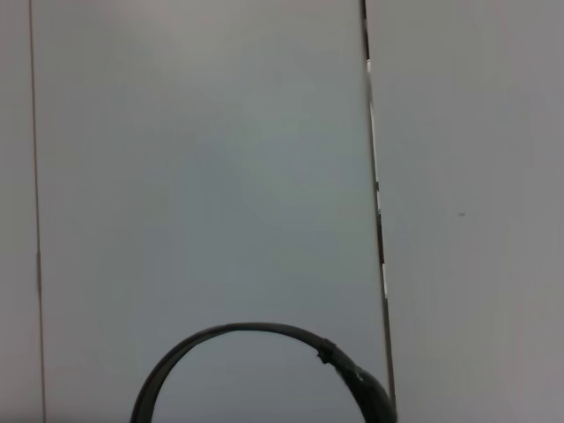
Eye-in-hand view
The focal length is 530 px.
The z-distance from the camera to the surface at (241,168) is five hundred sixty-three millimetres.
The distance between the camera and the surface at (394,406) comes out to five hundred seven millimetres.
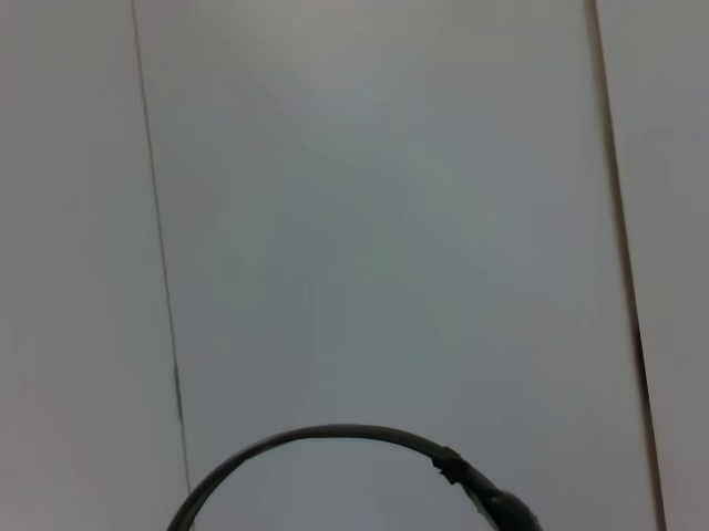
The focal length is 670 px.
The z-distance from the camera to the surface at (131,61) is six hundred ten millimetres.
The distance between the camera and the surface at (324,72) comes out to four hundred ninety-three millimetres.
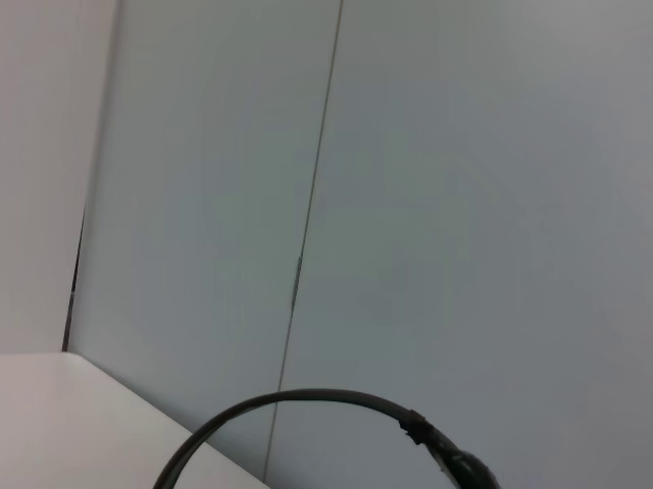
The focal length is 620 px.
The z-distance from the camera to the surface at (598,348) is three hundred sixty-five millimetres.
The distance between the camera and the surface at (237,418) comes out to five hundred ninety-nine millimetres.
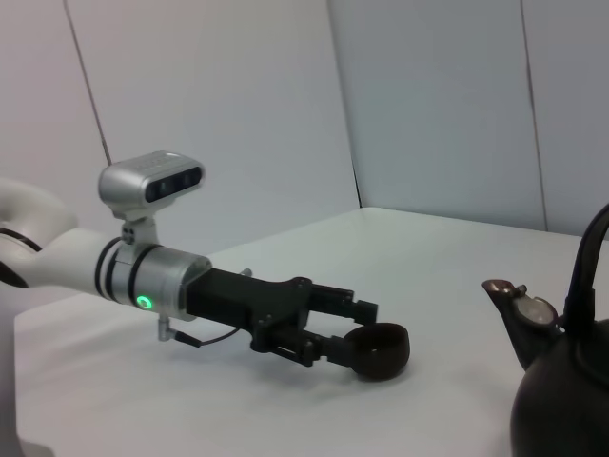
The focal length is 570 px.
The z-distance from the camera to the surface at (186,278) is four hundred seventy-four millimetres.
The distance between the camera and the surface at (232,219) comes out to nine hundred twenty-nine millimetres.
